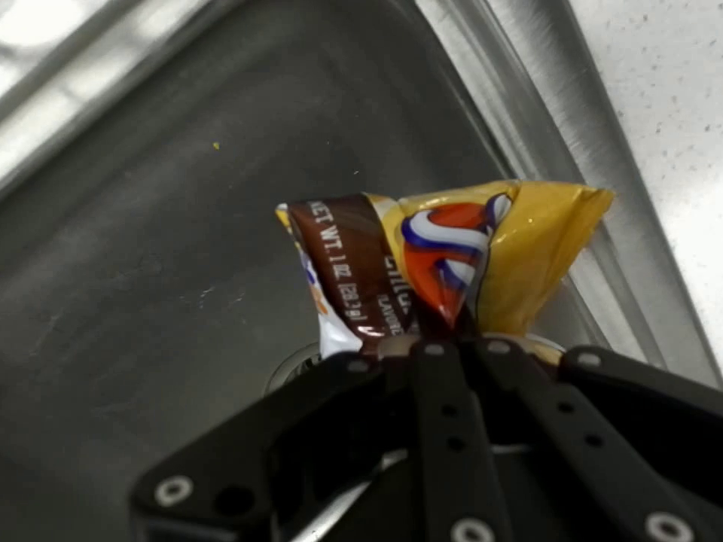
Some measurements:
[INFO] camera range to the point at <142, 59>: 7.5 inches.
[INFO] camera range to the point at <422, 100>: 13.2 inches.
[INFO] camera range to the point at <546, 35>: 8.8 inches.
[INFO] camera range to the point at <608, 231>: 10.9 inches.
